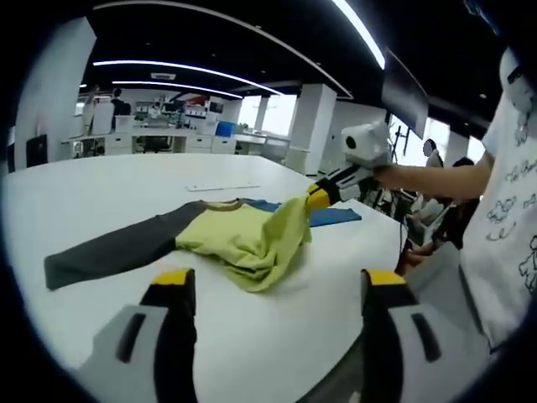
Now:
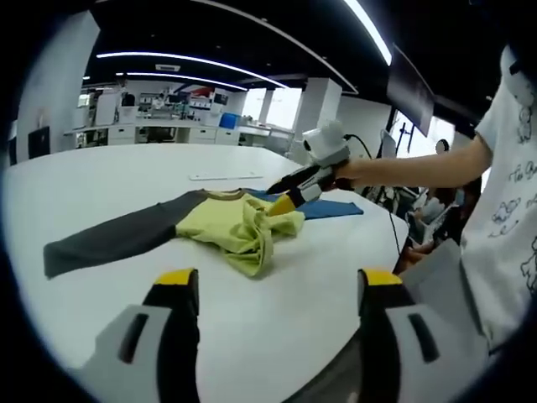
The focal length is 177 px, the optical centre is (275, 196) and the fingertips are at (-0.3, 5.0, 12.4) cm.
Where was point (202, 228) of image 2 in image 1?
[202, 241]
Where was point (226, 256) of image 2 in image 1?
[227, 268]
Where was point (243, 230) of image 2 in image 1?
[244, 241]
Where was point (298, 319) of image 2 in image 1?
[301, 329]
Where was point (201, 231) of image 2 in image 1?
[201, 243]
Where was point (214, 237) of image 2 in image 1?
[214, 249]
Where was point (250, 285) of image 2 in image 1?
[252, 298]
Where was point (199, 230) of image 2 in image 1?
[199, 242]
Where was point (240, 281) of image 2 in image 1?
[242, 294]
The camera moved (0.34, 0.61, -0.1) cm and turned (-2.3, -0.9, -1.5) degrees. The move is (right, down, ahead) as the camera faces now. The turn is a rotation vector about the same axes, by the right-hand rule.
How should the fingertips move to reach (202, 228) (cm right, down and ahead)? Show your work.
In image 1: (202, 241)
Lens distortion: small
Without the rotation = (202, 241) rotated by (2.3, 0.9, 1.5) degrees = (205, 231)
Parallax in x = 205 - 202 = 3 px, too small to triangulate
Depth ≈ 29.9 cm
Right of the camera ≈ -13.3 cm
Down from the camera ≈ 5.9 cm
From the fingertips = (right, down, depth) - fingertips = (-13.3, 5.9, 29.9) - (-0.3, 5.0, 12.4) = (-13.0, 0.9, 17.5) cm
If I closed now, would that point be between the fingertips? no
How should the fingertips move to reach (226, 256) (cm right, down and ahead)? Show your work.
In image 1: (227, 268)
Lens distortion: small
Without the rotation = (227, 268) rotated by (2.3, 0.9, 1.5) degrees = (229, 258)
Parallax in x = 229 - 226 = 3 px, too small to triangulate
Depth ≈ 27.8 cm
Right of the camera ≈ -8.4 cm
Down from the camera ≈ 10.1 cm
From the fingertips = (right, down, depth) - fingertips = (-8.4, 10.1, 27.8) - (-0.3, 5.0, 12.4) = (-8.1, 5.1, 15.4) cm
If I closed now, would that point be between the fingertips? no
